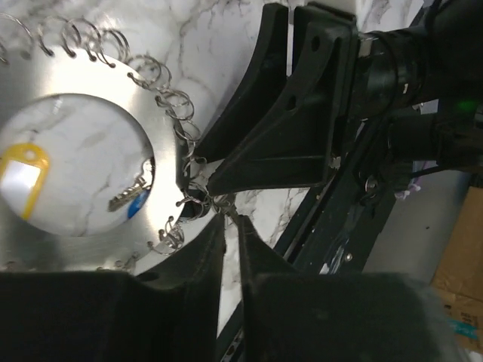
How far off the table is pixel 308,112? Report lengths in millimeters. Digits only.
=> 90
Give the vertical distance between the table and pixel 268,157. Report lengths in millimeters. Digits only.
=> 65
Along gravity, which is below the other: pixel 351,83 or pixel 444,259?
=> pixel 444,259
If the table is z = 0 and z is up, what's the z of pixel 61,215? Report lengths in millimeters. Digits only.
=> 0
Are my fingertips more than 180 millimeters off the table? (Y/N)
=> N.
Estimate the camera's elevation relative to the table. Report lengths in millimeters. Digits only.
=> 207
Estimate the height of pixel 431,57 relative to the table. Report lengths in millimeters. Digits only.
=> 127
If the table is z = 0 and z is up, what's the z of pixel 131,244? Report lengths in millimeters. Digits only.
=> 0
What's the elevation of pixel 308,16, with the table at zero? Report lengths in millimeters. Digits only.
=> 89
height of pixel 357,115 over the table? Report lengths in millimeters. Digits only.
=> 103
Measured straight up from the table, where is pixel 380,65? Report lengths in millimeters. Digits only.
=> 111
